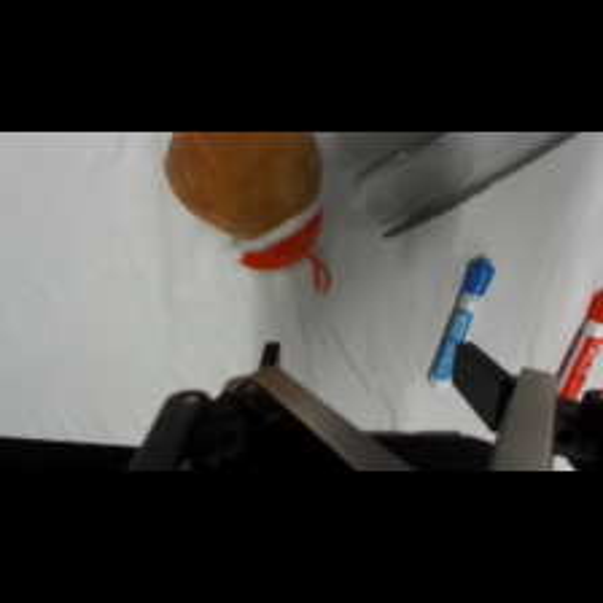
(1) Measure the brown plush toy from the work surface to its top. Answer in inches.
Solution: about 3.1 inches
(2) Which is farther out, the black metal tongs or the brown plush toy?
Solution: the black metal tongs
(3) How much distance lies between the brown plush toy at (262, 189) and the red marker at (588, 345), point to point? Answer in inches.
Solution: about 12.4 inches
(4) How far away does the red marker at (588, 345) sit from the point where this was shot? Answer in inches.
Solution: about 11.5 inches
